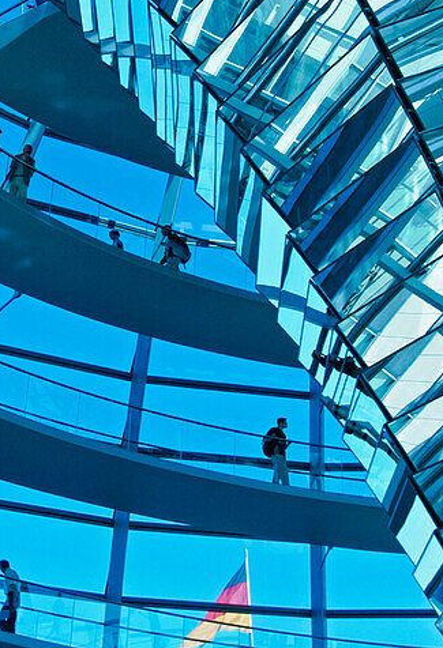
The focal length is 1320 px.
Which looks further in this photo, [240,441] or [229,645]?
[240,441]

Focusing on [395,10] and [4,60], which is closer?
[395,10]

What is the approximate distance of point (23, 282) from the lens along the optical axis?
20207mm

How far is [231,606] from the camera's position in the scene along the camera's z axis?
26713 millimetres

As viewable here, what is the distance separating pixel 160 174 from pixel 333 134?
62.1 feet

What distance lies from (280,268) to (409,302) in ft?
6.25

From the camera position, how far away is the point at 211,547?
89.7 ft

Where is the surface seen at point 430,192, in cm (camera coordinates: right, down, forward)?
(157, -100, 1010)

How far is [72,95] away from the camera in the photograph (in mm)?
19732

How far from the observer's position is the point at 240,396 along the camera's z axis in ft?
94.6

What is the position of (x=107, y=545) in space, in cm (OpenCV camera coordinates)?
(-230, 440, 2663)

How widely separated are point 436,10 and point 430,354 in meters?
2.90

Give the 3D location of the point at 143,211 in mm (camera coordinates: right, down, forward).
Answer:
(-1702, -2470, 28856)

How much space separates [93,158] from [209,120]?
16.0 metres

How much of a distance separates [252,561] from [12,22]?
13237 millimetres

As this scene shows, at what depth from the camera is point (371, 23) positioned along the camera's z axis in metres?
9.58

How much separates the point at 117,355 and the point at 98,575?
4517mm

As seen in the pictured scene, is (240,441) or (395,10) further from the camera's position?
(240,441)

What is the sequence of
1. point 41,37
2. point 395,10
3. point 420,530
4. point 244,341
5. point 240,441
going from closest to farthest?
point 395,10, point 420,530, point 41,37, point 244,341, point 240,441

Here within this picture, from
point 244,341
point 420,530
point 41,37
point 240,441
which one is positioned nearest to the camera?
point 420,530

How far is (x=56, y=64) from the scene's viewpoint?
19.0 meters

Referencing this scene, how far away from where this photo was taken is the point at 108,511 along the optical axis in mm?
26797

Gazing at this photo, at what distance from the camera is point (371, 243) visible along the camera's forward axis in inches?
434
